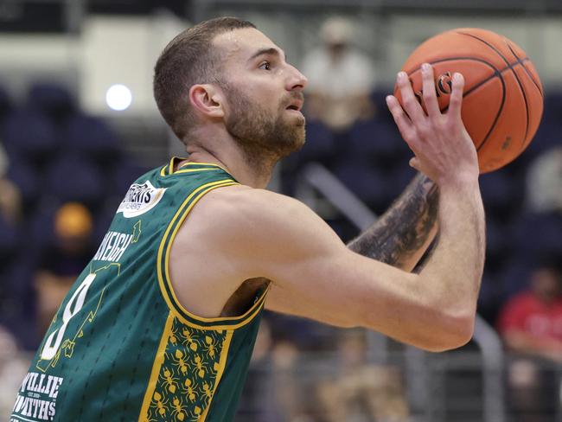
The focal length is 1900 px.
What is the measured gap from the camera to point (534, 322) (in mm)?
15397

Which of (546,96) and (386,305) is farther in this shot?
(546,96)

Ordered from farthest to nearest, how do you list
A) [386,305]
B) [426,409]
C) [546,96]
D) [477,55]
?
1. [546,96]
2. [426,409]
3. [477,55]
4. [386,305]

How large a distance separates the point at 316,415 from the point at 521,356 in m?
1.88

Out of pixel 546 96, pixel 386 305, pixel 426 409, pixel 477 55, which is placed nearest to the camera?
pixel 386 305

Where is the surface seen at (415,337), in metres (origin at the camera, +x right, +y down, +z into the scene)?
(0.36, 0.34, 5.10)

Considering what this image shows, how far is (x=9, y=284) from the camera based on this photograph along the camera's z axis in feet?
53.1

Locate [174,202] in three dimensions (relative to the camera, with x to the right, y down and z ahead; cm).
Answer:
(-30, -2, 529)

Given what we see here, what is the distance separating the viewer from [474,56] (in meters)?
6.11

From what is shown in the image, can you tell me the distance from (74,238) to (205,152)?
981cm

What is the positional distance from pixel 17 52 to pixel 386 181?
4187 mm

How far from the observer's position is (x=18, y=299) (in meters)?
15.8

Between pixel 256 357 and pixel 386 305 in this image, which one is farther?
pixel 256 357

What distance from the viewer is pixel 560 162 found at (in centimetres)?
1745

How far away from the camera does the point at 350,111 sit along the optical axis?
18404 millimetres

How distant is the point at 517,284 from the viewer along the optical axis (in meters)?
16.7

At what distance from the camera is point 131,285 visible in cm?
516

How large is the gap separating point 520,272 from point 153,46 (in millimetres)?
4082

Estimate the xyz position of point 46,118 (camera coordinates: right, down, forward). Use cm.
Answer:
(-220, -87, 1787)

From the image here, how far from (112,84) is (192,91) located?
13395 mm

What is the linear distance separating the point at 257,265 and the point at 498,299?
11.8 metres

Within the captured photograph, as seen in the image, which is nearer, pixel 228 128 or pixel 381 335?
pixel 228 128

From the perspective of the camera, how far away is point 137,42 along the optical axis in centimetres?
1842
